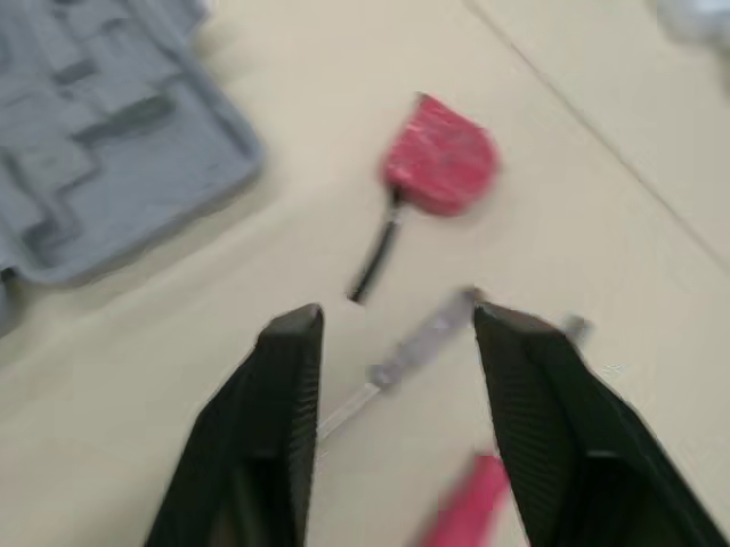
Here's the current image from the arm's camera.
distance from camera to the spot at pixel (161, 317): 196mm.
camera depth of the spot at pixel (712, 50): 296mm.
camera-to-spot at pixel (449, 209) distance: 229mm.
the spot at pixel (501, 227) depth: 234mm.
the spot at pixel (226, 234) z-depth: 211mm.
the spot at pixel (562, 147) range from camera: 255mm.
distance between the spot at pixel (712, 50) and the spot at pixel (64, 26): 392mm.
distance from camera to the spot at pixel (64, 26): 223mm.
